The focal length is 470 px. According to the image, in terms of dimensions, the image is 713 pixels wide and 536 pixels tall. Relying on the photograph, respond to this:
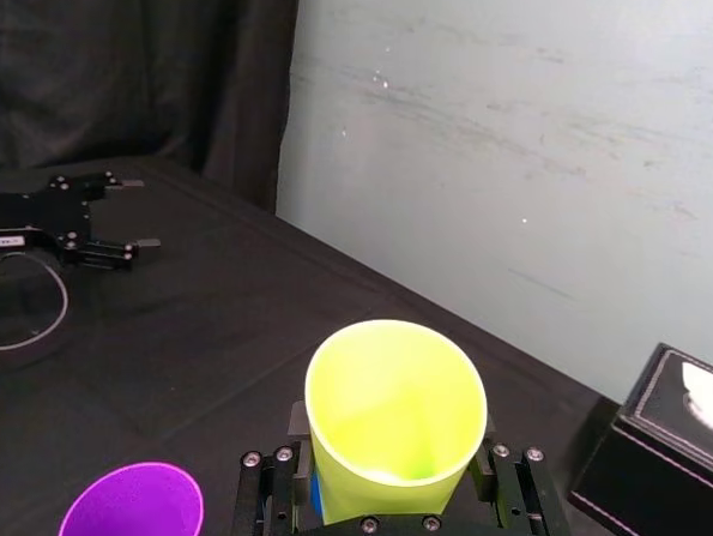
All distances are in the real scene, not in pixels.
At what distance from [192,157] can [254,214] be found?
11.17 inches

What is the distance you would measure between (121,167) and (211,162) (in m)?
0.178

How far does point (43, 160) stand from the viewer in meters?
0.765

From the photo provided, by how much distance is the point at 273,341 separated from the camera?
47.7 centimetres

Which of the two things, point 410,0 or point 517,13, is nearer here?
point 517,13

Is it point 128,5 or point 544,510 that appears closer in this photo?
point 544,510

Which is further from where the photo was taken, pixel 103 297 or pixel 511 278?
pixel 511 278

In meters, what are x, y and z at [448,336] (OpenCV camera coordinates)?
(0.102, 0.076, 0.523)

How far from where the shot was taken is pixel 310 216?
108.1 cm

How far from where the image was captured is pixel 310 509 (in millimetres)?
324

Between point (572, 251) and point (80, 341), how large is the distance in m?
0.644

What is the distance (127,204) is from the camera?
0.692 meters

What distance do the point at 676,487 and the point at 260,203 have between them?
79.6cm

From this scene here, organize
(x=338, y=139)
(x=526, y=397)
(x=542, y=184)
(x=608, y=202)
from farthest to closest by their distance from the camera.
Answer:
(x=338, y=139) → (x=542, y=184) → (x=608, y=202) → (x=526, y=397)

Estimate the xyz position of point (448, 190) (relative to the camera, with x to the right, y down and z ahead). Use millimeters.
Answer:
(160, -135, 818)

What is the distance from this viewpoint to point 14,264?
52.5 centimetres

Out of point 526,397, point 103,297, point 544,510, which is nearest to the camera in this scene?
point 544,510

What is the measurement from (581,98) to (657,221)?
0.192 m

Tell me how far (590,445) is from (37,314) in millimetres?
533

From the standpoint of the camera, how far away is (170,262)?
577 millimetres

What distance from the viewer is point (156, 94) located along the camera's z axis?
0.813 meters

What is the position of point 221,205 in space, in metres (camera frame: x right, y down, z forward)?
(-0.210, -0.097, 0.732)

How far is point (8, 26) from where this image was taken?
0.663m
